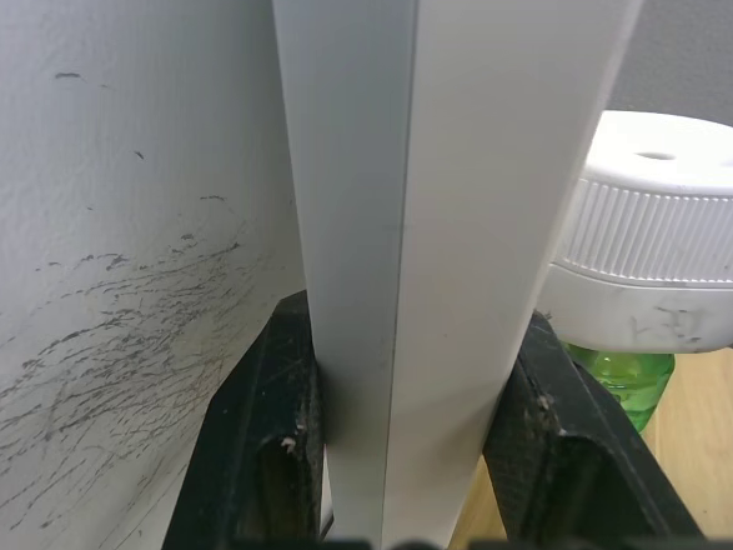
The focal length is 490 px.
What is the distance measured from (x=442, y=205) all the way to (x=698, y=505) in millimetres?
418

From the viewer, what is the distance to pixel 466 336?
6.1 cm

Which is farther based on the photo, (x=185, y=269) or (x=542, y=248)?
(x=185, y=269)

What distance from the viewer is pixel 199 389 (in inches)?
4.35

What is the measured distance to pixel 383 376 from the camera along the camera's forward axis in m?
0.065

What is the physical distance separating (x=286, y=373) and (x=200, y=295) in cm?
4.0

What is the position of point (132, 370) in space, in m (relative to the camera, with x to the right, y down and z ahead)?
(-0.044, 0.018, 0.091)

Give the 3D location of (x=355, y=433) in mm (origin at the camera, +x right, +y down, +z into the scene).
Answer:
(-2, 24, 75)

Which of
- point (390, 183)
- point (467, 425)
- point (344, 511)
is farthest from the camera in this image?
point (344, 511)

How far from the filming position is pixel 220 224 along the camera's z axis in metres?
0.094

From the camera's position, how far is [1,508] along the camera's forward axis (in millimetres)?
76

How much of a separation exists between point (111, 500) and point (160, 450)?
0.013 m

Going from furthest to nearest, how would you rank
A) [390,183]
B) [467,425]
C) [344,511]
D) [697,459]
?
1. [697,459]
2. [344,511]
3. [467,425]
4. [390,183]

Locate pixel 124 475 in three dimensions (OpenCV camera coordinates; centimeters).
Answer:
(-4.9, 4.1, 9.9)

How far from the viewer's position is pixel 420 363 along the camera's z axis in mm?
63

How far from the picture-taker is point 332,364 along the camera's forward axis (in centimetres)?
6.7

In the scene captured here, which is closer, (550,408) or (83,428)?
(550,408)

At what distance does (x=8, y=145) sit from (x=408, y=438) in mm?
66

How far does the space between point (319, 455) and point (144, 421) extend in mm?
47

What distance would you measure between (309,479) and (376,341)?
2.0cm

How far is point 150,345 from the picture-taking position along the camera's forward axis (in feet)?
0.303

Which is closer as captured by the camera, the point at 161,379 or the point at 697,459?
the point at 161,379

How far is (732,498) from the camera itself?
36.4cm
